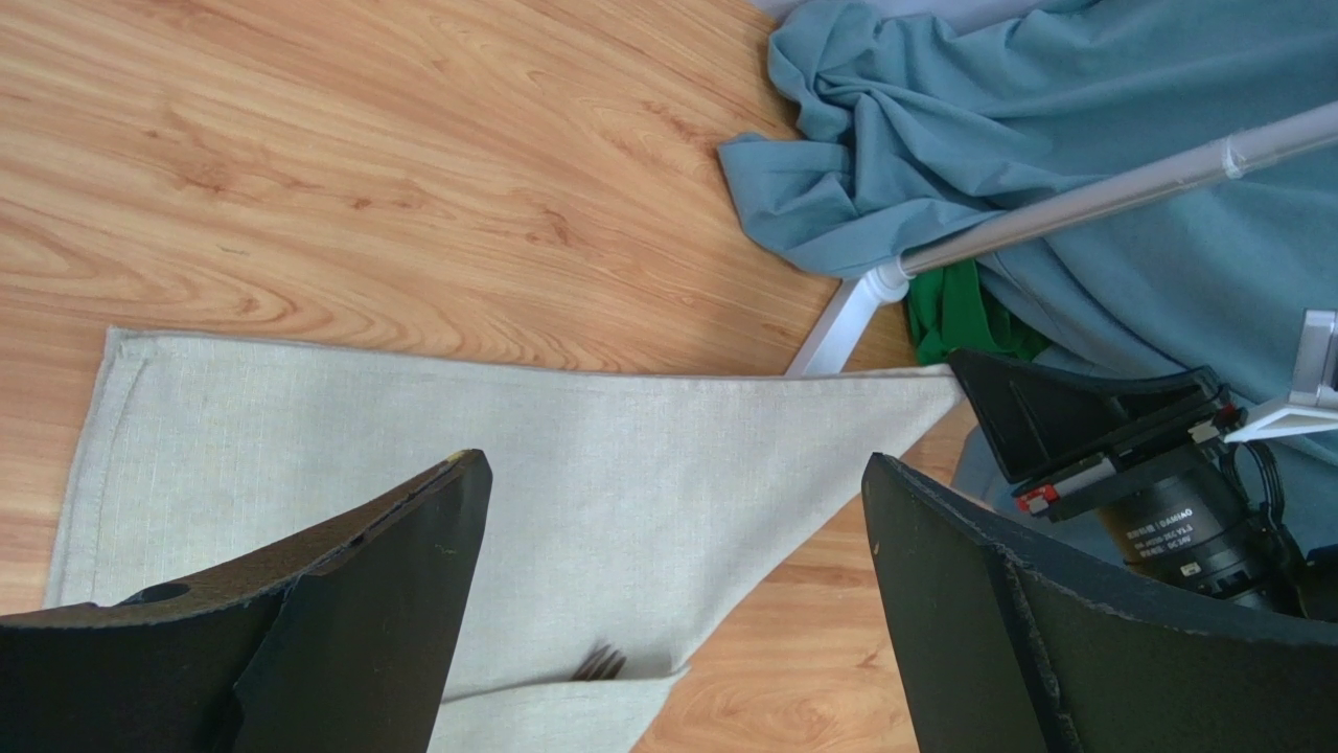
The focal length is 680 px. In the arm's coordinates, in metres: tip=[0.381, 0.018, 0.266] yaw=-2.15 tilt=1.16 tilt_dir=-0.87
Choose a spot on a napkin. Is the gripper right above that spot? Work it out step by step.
Napkin: at (517, 472)
Where the gripper would land: (420, 495)
Error right in the picture: about 0.054 m
Error up in the picture: about 0.015 m
Picture right, in the arm's axes = (cos(yaw), sin(yaw)) = (cos(-2.15), sin(-2.15)) = (-0.547, -0.837)
Picture up, in the arm's axes = (-sin(yaw), cos(yaw)) = (0.837, -0.547)
Move = error right * picture right + error up * picture up = 0.054 * (-0.547, -0.837) + 0.015 * (0.837, -0.547) = (-0.017, -0.053) m
New position = tip + move = (0.381, 0.018) + (-0.017, -0.053) = (0.364, -0.035) m
Distance to move = sqrt((-0.017)^2 + (-0.053)^2) = 0.056 m
Lined up (within 0.02 m)? 0.056 >= 0.02, so no
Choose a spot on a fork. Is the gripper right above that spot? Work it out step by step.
Fork: at (599, 664)
Where the gripper would land: (420, 495)
Error right in the picture: about 0.111 m
Error up in the picture: about -0.096 m
Picture right, in the arm's axes = (cos(yaw), sin(yaw)) = (cos(-2.15), sin(-2.15)) = (-0.547, -0.837)
Picture up, in the arm's axes = (-sin(yaw), cos(yaw)) = (0.837, -0.547)
Move = error right * picture right + error up * picture up = 0.111 * (-0.547, -0.837) + (-0.096) * (0.837, -0.547) = (-0.141, -0.040) m
New position = tip + move = (0.381, 0.018) + (-0.141, -0.040) = (0.240, -0.022) m
Distance to move = sqrt((-0.141)^2 + (-0.040)^2) = 0.147 m
Lined up (within 0.02 m)? 0.147 >= 0.02, so no
